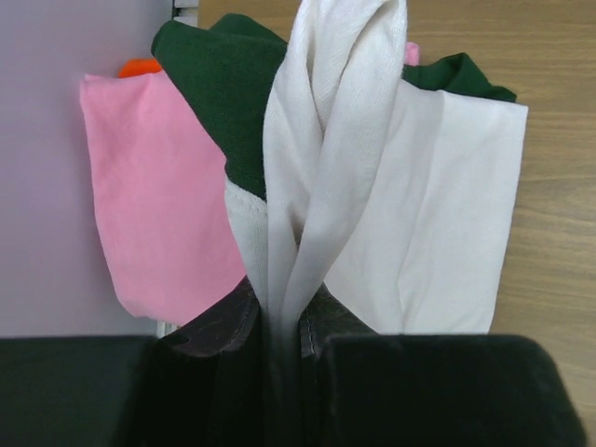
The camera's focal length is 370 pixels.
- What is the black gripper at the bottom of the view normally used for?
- It is used for grasping and holding objects so they can be lifted or moved.
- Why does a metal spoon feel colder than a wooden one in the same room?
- Metal conducts heat away from your hand faster than wood does, so it feels colder even at the same temperature.
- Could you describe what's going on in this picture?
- A dark gripper is holding up a bunched piece of white and dark green fabric. Behind it are pink and white cloths, with a brown wood-grain surface on the right and a pale greyish-purple surface on the left.
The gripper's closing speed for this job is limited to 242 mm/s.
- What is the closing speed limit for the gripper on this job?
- 242 mm/s
- Which is nearer in depth, the purple side wall at (x=57, y=167) or the white cloth at (x=247, y=223)?
- the white cloth
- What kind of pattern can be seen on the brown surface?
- It has a wood-grain pattern of fine lines and streaks.
